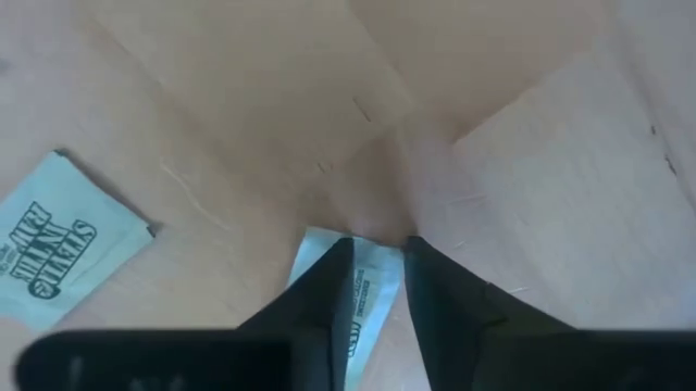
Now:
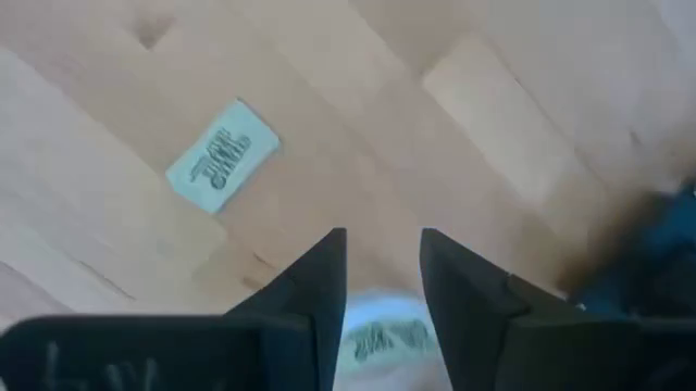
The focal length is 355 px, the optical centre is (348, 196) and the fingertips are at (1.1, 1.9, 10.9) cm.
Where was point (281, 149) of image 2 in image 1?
[159, 241]
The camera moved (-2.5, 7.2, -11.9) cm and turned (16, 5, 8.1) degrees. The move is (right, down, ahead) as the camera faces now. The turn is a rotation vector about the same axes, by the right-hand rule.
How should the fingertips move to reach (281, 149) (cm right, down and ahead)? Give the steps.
In image 1: (159, 241)
Lens distortion: small
Corrected for the turn = (159, 241) rotated by (-16, -5, -8.1) degrees = (114, 388)
Shift in y = 388 - 149 = 239 px
Pixels from centre = 388 - 196 = 192 px
Depth = (focal length * move down - pixels from centre * move ahead) / shift = (355 * 7.2 - 192 * (-11.9)) / 239 = (2556 - (-2284.8)) / 239 = 4840.8 / 239 = 20.3 cm
Right of the camera = (x - centre x) * depth / focal length = (281 - 348) * 20.3 / 355 = -3.8 cm
Down from the camera = (y - centre y) * depth / focal length = (149 - 196) * 20.3 / 355 = -2.7 cm
From the fingertips = (right, down, depth) - fingertips = (-3.8, -2.7, 20.3) - (1.1, 1.9, 10.9) = (-4.9, -4.6, 9.4) cm
If I closed now, would that point be between the fingertips? no
